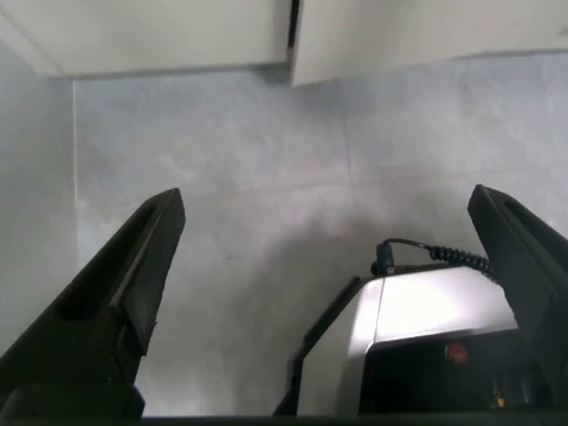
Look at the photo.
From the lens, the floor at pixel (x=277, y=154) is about 0.829 m away.
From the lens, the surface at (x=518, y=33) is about 0.723 m away.
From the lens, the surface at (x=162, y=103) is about 0.835 m away.
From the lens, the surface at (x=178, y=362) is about 0.741 m away.
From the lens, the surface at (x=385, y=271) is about 0.551 m away.
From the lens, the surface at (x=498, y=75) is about 0.889 m away.
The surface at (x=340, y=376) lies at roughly 0.520 m from the camera.
